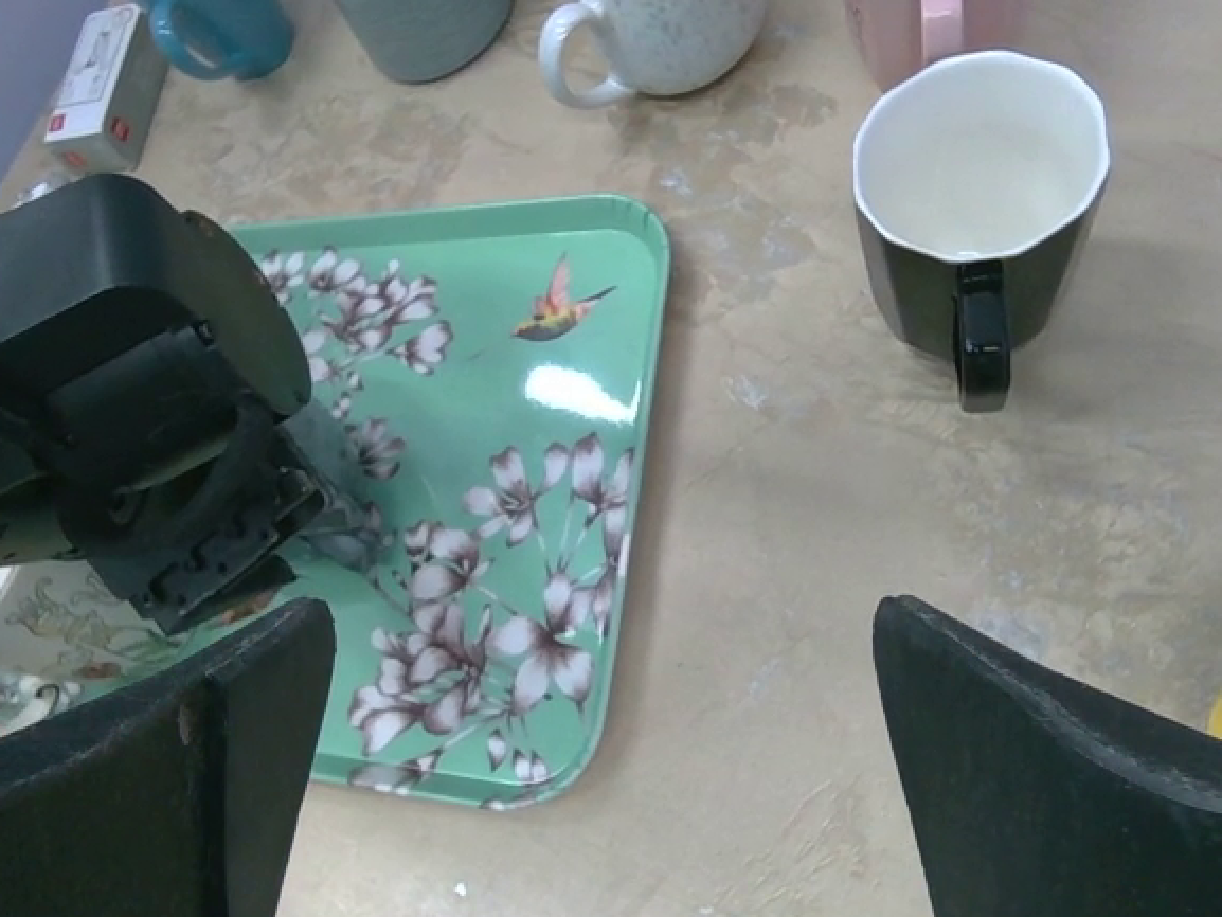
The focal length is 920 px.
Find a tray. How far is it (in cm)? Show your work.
Location: (479, 312)
Endpoints: (377, 788), (459, 209)
Apparent size = √((459 - 377)² + (788 - 209)²) = 585 px
Real size ≈ 30.8 cm
Distance from the camera = focal length · real size / apparent size = 920 · 30.8 / 585 = 48.4 cm
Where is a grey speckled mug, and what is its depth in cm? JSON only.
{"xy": [454, 37], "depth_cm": 54.0}
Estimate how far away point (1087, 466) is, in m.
0.375
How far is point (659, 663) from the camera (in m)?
0.409
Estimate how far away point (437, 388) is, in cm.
48.8
